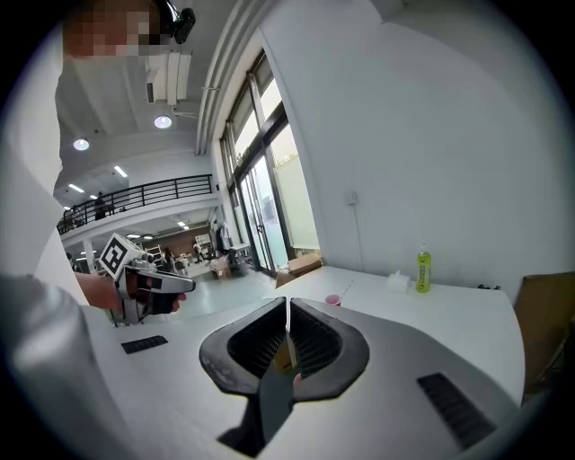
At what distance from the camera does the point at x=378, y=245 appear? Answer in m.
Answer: 0.752 metres
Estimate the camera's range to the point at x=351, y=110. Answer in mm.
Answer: 650 millimetres
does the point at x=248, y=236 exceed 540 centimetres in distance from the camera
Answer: Nope
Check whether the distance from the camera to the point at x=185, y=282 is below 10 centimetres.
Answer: Nope
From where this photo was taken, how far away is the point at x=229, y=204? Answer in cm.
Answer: 399.0 centimetres
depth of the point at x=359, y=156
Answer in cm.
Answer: 71.9 centimetres
